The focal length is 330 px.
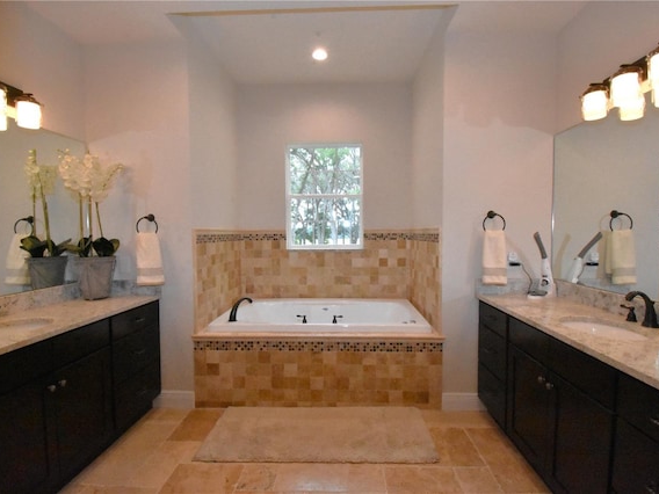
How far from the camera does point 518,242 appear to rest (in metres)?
2.48

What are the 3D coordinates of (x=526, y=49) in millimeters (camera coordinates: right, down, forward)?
(1444, -1452, 2431)

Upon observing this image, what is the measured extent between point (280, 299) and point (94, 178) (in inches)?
75.9

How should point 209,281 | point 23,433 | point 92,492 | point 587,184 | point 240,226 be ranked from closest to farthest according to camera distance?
point 23,433 → point 92,492 → point 587,184 → point 209,281 → point 240,226

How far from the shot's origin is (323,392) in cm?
247

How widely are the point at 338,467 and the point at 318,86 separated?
132 inches

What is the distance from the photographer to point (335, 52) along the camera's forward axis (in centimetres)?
288

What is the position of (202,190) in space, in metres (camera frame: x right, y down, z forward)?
(-1.03, -0.46, 2.69)

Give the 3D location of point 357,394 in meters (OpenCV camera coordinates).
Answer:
(0.21, 1.10, 2.46)

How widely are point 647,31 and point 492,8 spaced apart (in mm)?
854

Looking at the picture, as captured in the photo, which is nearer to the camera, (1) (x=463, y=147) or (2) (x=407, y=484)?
(2) (x=407, y=484)

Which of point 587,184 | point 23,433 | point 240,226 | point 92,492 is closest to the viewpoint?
point 23,433

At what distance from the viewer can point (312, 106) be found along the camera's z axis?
349cm

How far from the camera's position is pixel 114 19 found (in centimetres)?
227

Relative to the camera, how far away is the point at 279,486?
1.76 m

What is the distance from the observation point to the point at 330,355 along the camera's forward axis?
246cm

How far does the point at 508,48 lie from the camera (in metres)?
2.43

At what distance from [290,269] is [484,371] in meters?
2.05

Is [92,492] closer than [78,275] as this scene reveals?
Yes

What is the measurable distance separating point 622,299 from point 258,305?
2808mm

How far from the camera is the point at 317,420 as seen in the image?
2309mm

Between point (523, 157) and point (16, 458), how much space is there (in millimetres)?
3333

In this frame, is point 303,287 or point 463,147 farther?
point 303,287
